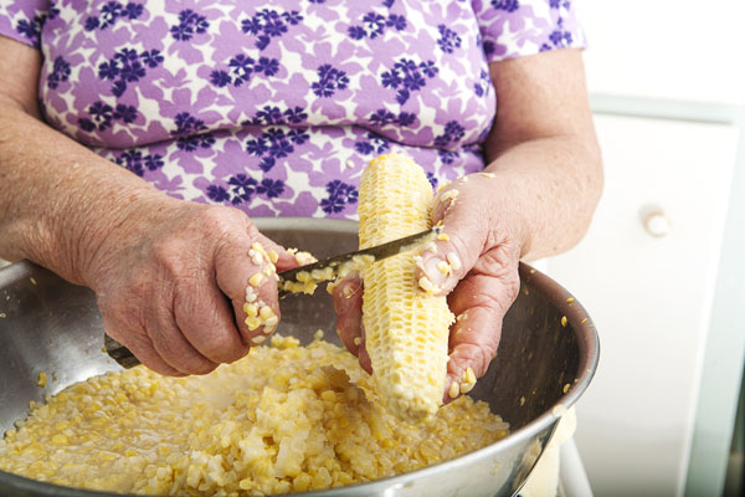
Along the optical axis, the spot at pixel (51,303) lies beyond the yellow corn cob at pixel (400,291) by 5.4in.
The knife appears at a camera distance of 23.1in.
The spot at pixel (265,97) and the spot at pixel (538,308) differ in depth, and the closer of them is the spot at pixel (538,308).
